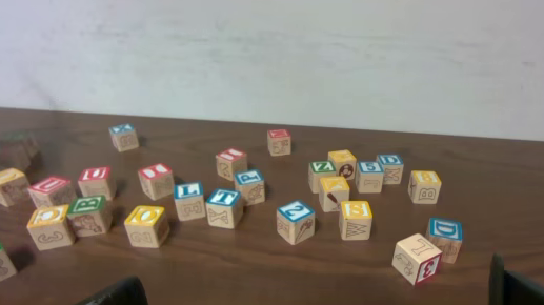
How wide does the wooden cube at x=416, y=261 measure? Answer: 1.7 inches
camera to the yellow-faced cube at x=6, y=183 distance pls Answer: 14.9 inches
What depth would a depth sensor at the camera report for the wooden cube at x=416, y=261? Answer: 11.8 inches
